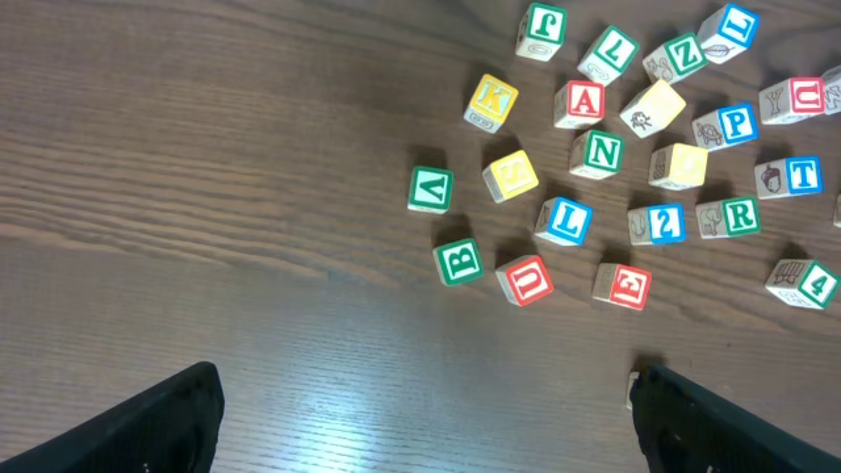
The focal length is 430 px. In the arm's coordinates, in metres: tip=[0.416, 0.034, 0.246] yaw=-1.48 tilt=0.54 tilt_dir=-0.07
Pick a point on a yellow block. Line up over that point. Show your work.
Yellow block: at (687, 171)
Spot straight below the gripper: (392, 302)
Gap right in the image ~ 0.233 m
Gap up in the image ~ 0.106 m
Image right, in the arm's axes = (cos(yaw), sin(yaw)) = (cos(-1.48), sin(-1.48)) = (0.091, -0.996)
Image up, in the arm's axes = (-sin(yaw), cos(yaw)) = (0.996, 0.091)
Move = gap right * image right + gap up * image up = 0.233 * (0.091, -0.996) + 0.106 * (0.996, 0.091) = (0.127, -0.222) m
New position = tip + move = (0.416, 0.034) + (0.127, -0.222) = (0.543, -0.188) m
Distance to move = sqrt(0.127**2 + (-0.222)**2) = 0.256 m
Lined up before the move (within 0.02 m)? 0.256 >= 0.02, so no
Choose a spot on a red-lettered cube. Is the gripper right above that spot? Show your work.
Red-lettered cube: at (523, 277)
Spot straight below the gripper: (392, 302)
Gap right in the image ~ 0.097 m
Gap up in the image ~ 0.021 m
Image right, in the arm's axes = (cos(yaw), sin(yaw)) = (cos(-1.48), sin(-1.48)) = (0.091, -0.996)
Image up, in the arm's axes = (-sin(yaw), cos(yaw)) = (0.996, 0.091)
Move = gap right * image right + gap up * image up = 0.097 * (0.091, -0.996) + 0.021 * (0.996, 0.091) = (0.030, -0.095) m
New position = tip + move = (0.416, 0.034) + (0.030, -0.095) = (0.446, -0.061) m
Distance to move = sqrt(0.030**2 + (-0.095)**2) = 0.100 m
Lined up (within 0.02 m)? 0.100 >= 0.02, so no
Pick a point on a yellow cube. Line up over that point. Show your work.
Yellow cube: at (509, 175)
Spot straight below the gripper: (392, 302)
Gap right in the image ~ 0.086 m
Gap up in the image ~ 0.099 m
Image right, in the arm's axes = (cos(yaw), sin(yaw)) = (cos(-1.48), sin(-1.48)) = (0.091, -0.996)
Image up, in the arm's axes = (-sin(yaw), cos(yaw)) = (0.996, 0.091)
Move = gap right * image right + gap up * image up = 0.086 * (0.091, -0.996) + 0.099 * (0.996, 0.091) = (0.106, -0.077) m
New position = tip + move = (0.416, 0.034) + (0.106, -0.077) = (0.522, -0.043) m
Distance to move = sqrt(0.106**2 + (-0.077)**2) = 0.131 m
Lined up before the move (within 0.02 m)? 0.131 >= 0.02, so no
